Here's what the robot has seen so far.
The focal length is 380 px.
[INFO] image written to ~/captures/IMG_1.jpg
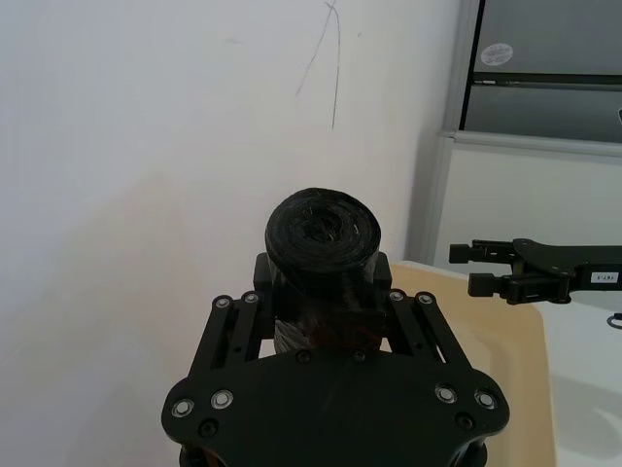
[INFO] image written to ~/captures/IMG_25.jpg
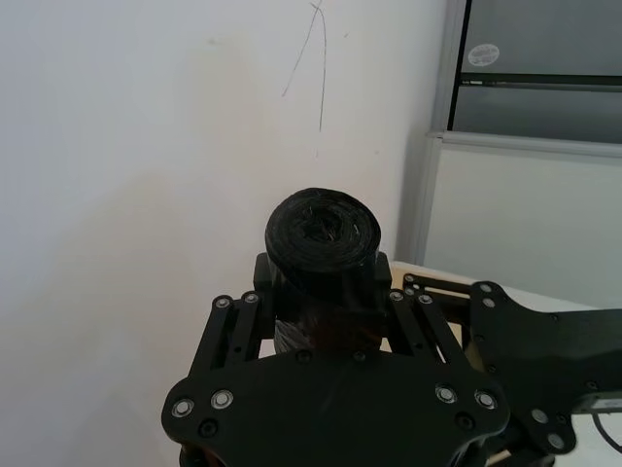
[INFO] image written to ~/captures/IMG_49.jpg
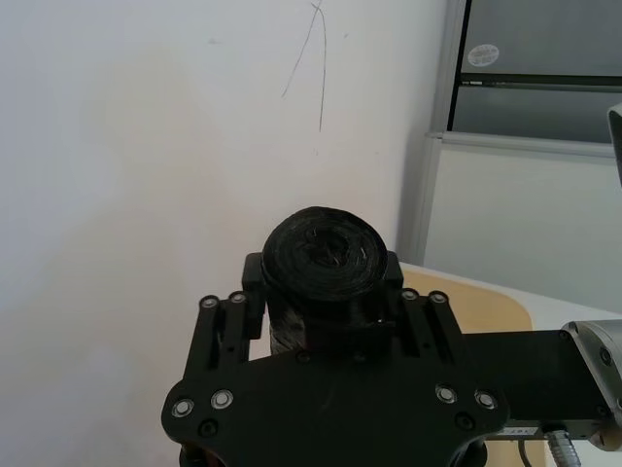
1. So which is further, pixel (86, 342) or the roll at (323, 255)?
pixel (86, 342)
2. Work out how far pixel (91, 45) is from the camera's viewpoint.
17.9 centimetres
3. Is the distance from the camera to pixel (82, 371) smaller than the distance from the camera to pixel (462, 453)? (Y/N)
N
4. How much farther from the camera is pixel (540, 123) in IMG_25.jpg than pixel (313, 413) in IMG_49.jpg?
117.7 centimetres
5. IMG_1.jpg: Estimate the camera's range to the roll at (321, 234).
15.0 centimetres
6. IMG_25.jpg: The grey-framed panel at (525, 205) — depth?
94.2 centimetres
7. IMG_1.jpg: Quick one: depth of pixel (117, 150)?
19.4 centimetres
